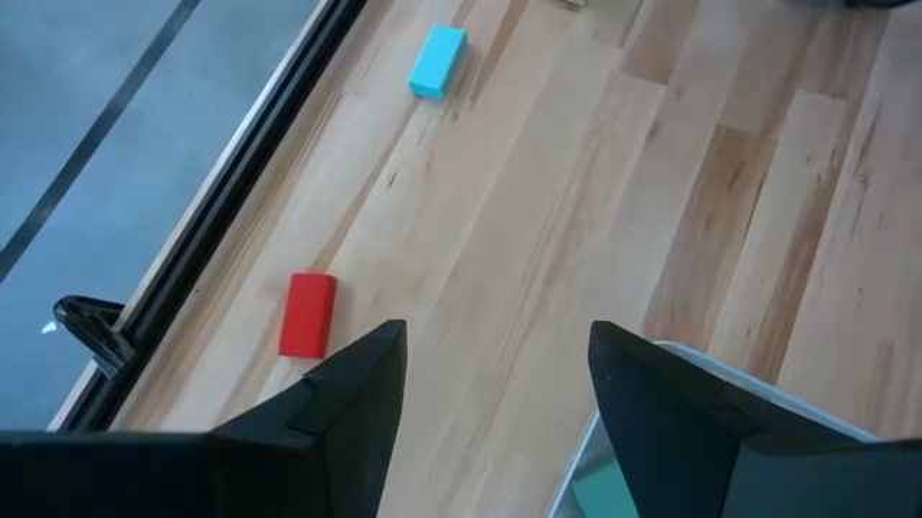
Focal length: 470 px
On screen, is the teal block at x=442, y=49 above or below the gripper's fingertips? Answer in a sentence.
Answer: The teal block at x=442, y=49 appears above the gripper's fingertips in the shot.
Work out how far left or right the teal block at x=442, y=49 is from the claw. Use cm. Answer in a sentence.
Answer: The off-center distance of the teal block at x=442, y=49 from the gripper centerline is 2.9 centimetres to the left.
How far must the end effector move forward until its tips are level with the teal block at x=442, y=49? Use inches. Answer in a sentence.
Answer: The approach-axis offset between the TCP and the teal block at x=442, y=49 is 12.7 inches.
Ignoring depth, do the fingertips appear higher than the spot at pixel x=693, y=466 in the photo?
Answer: Yes.
